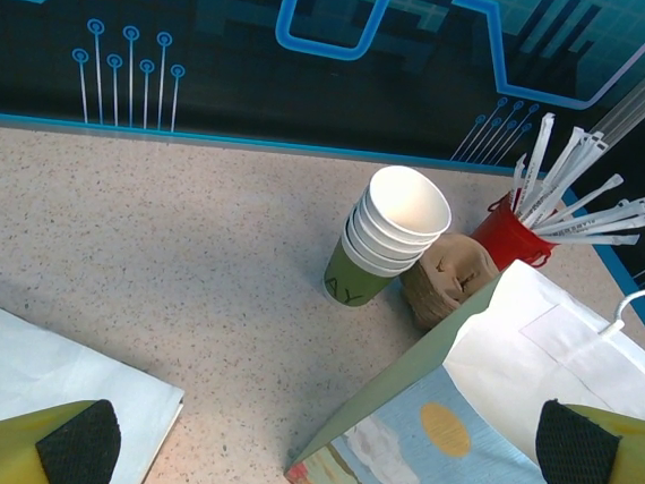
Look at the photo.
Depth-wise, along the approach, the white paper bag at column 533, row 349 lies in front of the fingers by 18.7 centimeters.
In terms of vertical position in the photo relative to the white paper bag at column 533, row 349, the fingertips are further down.
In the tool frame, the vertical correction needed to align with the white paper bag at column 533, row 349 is 12.4 centimeters down.
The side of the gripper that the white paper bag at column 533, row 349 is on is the right.
